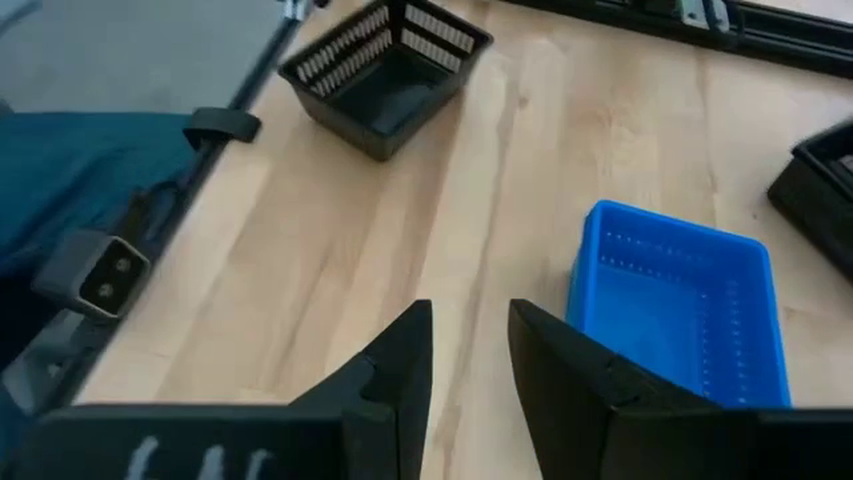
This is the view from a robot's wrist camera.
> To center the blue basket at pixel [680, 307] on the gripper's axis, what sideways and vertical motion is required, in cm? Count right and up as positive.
[+17.4, -10.0]
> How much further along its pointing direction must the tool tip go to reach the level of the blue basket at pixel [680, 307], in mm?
183
